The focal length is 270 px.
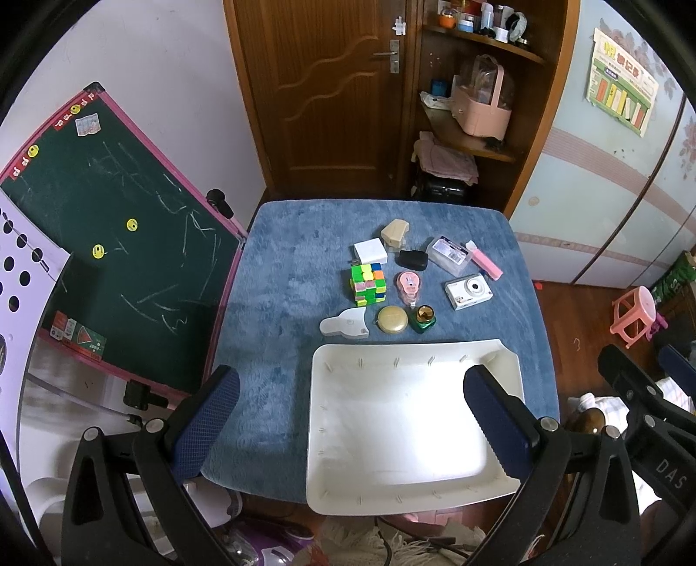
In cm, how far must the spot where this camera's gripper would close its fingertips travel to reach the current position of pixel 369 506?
31.2

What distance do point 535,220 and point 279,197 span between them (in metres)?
1.515

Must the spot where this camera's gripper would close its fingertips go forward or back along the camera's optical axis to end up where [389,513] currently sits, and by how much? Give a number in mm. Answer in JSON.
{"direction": "forward", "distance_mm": 121}

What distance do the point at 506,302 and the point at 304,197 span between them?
1533mm

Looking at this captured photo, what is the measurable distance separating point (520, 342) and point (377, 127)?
4.231 feet

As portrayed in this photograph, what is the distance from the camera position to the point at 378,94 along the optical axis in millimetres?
1074

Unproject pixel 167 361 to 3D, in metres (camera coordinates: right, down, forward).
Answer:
(-0.403, 0.155, 0.481)

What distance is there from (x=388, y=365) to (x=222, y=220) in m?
0.604

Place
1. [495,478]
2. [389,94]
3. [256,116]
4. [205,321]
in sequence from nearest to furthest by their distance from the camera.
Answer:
[495,478]
[205,321]
[389,94]
[256,116]

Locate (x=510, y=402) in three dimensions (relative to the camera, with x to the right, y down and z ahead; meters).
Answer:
(0.058, 0.040, 0.077)

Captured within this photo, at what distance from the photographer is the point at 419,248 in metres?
0.565

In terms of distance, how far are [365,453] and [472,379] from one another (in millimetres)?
343

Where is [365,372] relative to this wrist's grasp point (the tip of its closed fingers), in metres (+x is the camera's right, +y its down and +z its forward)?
(0.028, 0.101, 0.302)

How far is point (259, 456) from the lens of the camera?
14.23 inches

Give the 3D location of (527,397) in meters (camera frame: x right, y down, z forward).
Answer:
(0.332, 0.196, 0.385)

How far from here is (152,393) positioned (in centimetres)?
41.6

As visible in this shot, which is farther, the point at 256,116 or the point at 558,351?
the point at 256,116

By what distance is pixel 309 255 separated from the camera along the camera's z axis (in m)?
0.565

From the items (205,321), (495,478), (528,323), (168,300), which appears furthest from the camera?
(205,321)

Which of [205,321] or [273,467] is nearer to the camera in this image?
[273,467]

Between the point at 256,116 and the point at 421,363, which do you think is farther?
the point at 256,116

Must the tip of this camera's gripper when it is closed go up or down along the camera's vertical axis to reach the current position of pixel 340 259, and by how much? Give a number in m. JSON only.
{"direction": "up", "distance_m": 0.102}

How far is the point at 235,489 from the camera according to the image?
12.92 inches

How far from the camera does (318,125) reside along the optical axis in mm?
1262

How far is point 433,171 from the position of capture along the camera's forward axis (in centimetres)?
106.0

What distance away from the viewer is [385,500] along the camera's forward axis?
312 mm

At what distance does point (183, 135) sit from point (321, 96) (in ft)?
2.418
